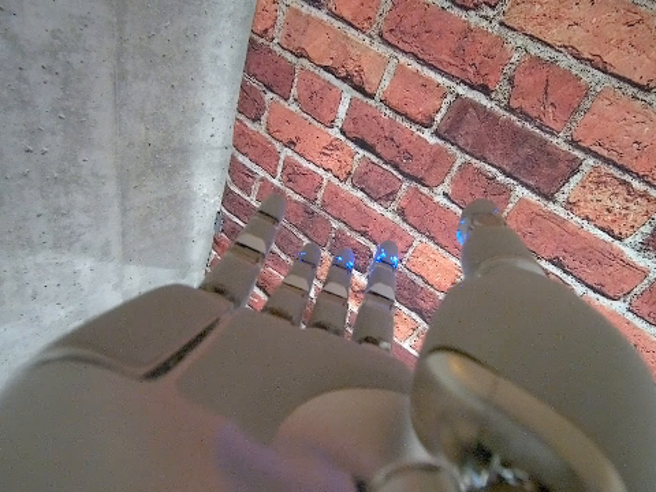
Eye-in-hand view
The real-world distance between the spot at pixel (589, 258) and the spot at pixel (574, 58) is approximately 23.6 centimeters.
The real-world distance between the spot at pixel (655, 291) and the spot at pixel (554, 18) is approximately 34.2 centimeters.
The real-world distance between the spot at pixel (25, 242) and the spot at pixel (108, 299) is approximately 22.1 centimeters.
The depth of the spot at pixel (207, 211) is 81.9 centimeters.
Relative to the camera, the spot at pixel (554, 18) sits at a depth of 34.4 centimeters.
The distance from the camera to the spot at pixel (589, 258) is 38.9 centimeters.
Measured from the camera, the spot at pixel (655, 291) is 36.1 centimeters away.
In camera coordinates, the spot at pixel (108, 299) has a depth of 70.4 centimeters.
